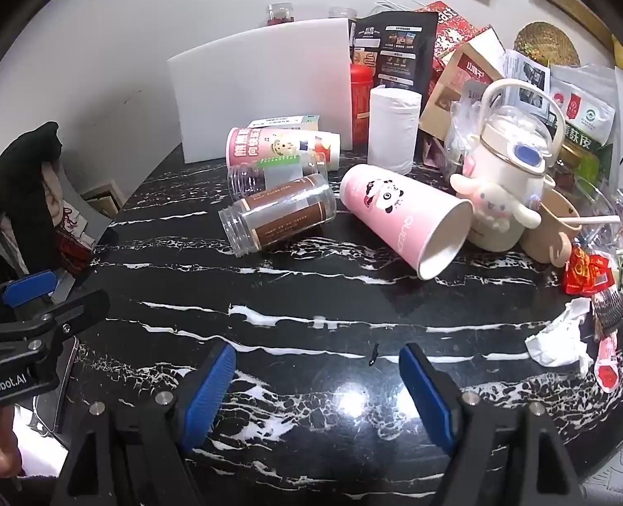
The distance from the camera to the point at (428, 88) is 0.319m.
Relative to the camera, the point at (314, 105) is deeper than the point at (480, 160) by 0.180m.
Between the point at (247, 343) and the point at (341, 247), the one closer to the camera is the point at (247, 343).
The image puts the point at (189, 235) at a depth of 0.326m.
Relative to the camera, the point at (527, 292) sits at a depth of 0.218m.
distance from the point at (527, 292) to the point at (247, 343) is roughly 0.313m
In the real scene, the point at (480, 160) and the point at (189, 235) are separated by 0.366m, point to point.
